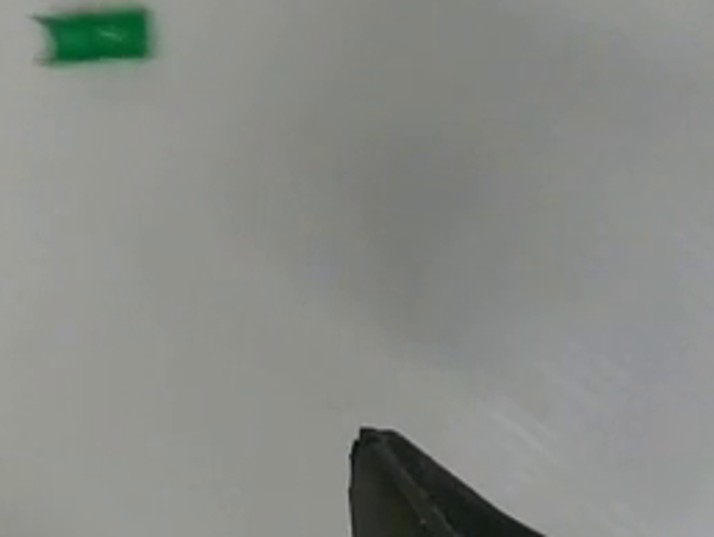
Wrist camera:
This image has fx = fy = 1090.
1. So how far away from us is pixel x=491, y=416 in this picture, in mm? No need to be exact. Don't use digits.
three hundred thirty-three millimetres
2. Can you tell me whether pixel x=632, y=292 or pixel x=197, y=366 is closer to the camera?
pixel x=632, y=292
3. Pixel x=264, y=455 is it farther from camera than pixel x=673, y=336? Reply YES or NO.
YES
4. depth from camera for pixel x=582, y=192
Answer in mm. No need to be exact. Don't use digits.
three hundred eight millimetres
